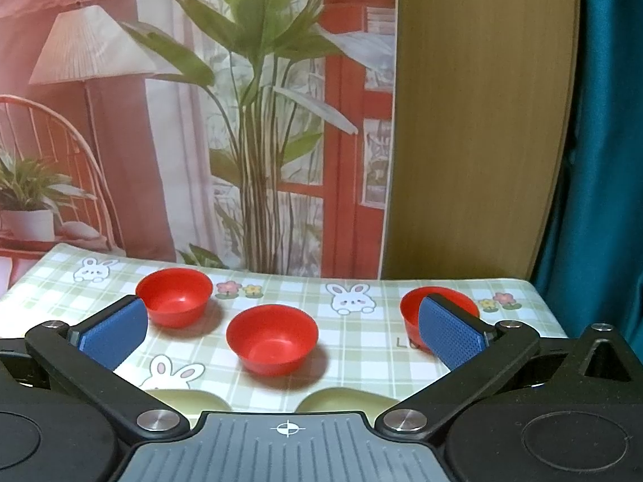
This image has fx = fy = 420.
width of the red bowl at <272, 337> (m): 0.115
